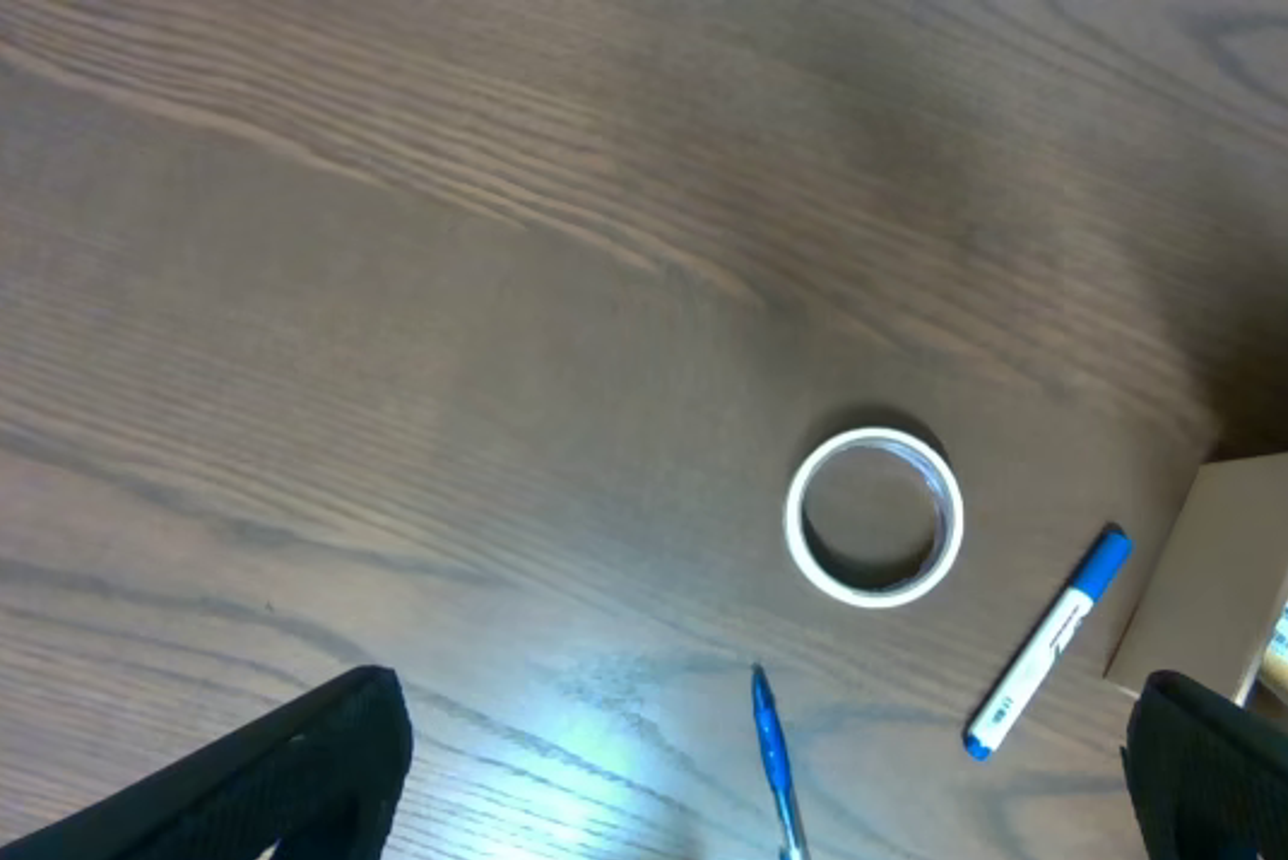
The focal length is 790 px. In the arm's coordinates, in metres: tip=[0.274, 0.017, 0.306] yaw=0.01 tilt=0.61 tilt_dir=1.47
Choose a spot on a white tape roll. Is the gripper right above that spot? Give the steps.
White tape roll: at (870, 437)
Where the gripper would land: (708, 589)
Offset right in the picture ≈ 0.081 m
Offset up in the picture ≈ 0.079 m
Picture right, in the arm's axes = (cos(yaw), sin(yaw)) = (cos(0.01), sin(0.01)) = (1.000, 0.010)
Picture up, in the arm's axes = (-sin(yaw), cos(yaw)) = (-0.010, 1.000)
Move = offset right × picture right + offset up × picture up = 0.081 × (1.000, 0.010) + 0.079 × (-0.010, 1.000) = (0.080, 0.080) m
Target = tip + move = (0.274, 0.017) + (0.080, 0.080) = (0.354, 0.097) m
Length of the move = √(0.080² + 0.080²) = 0.113 m
Lined up (within 0.02 m)? 0.113 ≥ 0.02, so no
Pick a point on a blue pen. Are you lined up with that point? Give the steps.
Blue pen: at (1036, 658)
Where the gripper would land: (708, 589)
Offset right in the picture ≈ 0.170 m
Offset up in the picture ≈ -0.034 m
Picture right, in the arm's axes = (cos(yaw), sin(yaw)) = (cos(0.01), sin(0.01)) = (1.000, 0.010)
Picture up, in the arm's axes = (-sin(yaw), cos(yaw)) = (-0.010, 1.000)
Move = offset right × picture right + offset up × picture up = 0.170 × (1.000, 0.010) + (-0.034) × (-0.010, 1.000) = (0.170, -0.032) m
Target = tip + move = (0.274, 0.017) + (0.170, -0.032) = (0.444, -0.015) m
Length of the move = √(0.170² + (-0.032)²) = 0.173 m
Lined up (within 0.02 m)? 0.173 ≥ 0.02, so no
